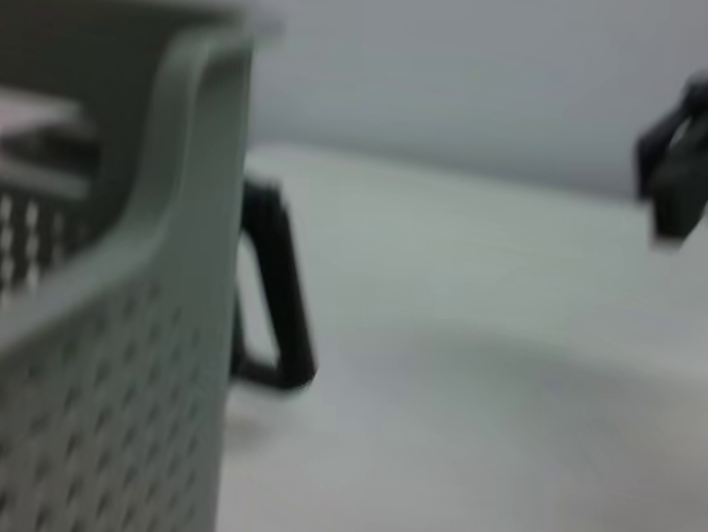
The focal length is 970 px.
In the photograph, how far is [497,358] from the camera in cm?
50.6

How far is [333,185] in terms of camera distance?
77.5cm

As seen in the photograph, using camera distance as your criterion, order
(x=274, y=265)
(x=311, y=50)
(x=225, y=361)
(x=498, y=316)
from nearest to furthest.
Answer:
(x=225, y=361) < (x=274, y=265) < (x=498, y=316) < (x=311, y=50)

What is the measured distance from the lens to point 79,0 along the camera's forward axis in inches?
10.71

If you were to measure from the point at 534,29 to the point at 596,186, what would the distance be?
14.5 centimetres

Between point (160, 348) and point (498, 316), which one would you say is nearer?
point (160, 348)

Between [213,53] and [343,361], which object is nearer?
[213,53]

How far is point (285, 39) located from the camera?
873mm

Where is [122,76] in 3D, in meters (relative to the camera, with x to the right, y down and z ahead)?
(-0.064, -0.053, 0.272)

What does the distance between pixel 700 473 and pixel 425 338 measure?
157 mm

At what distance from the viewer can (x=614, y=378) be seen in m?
0.494

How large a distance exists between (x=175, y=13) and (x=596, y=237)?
1.629 feet

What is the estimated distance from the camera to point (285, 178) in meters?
0.779

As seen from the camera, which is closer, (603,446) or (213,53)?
(213,53)

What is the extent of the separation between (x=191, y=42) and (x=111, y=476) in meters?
0.089

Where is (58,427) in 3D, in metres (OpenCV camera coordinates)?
(-0.053, 0.029, 0.176)

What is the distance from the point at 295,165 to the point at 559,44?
0.789 ft

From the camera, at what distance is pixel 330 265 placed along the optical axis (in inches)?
24.02

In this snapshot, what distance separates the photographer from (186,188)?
19.7 cm

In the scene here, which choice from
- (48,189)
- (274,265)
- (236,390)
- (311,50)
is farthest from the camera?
(311,50)

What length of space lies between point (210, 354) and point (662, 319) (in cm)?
39.5

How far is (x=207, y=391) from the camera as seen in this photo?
9.53 inches

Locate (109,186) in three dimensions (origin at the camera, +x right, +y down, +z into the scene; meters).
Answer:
(-0.072, -0.023, 0.288)
